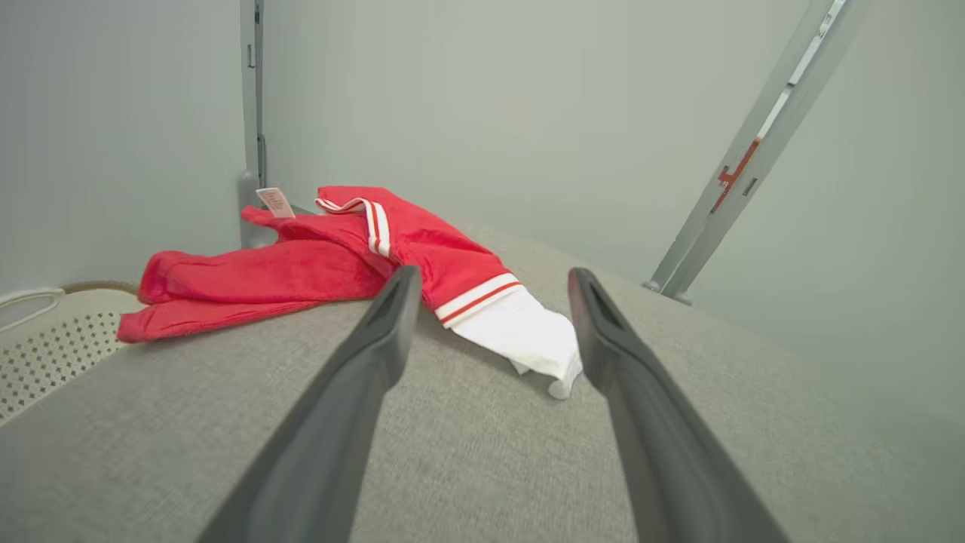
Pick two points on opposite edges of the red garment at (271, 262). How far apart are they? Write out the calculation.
Real size ≈ 27.4 cm
Edge pixels: (146, 268), (489, 252)
Size in pixels = sqrt((489 - 146)^2 + (268 - 252)^2) = 343 px
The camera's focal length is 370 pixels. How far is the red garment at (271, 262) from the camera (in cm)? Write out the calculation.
Depth = focal length * real size / size in pixels = 370 * 27.4 / 343 = 29.6 cm
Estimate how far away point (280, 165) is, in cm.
94.7
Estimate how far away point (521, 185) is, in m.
0.78
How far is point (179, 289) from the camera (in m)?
0.27
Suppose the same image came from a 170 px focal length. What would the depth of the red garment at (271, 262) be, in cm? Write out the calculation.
Depth = focal length * real size / size in pixels = 170 * 27.4 / 343 = 13.6 cm
